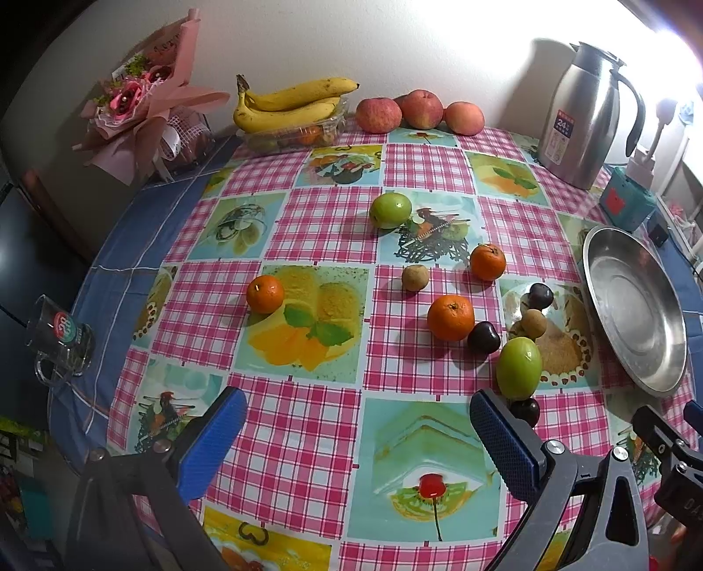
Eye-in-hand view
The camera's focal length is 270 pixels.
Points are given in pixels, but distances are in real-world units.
Operator: how far apart the spot at (373, 498) and the spot at (227, 181)
Robot: 46.4cm
Operator: How far off is the spot at (507, 327) from whoever took this picture?
Robot: 22.4cm
Operator: I'd like the distance from the camera to the spot at (218, 198).
Robot: 35.4cm
Operator: Give me the depth of the spot at (373, 498).
Robot: 16.3cm
Operator: If I'm looking through this camera, how far away is the spot at (485, 293)?
Robot: 24.2cm
Operator: Check: the spot at (348, 110) nearer than 20cm to camera? (yes/no)
Robot: No
Operator: Now determine: the spot at (227, 181) or the spot at (189, 290), which is farther from the camera?
Robot: The spot at (227, 181)
Operator: Can you measure the spot at (348, 110) to the spot at (218, 198)?
Robot: 30.5cm
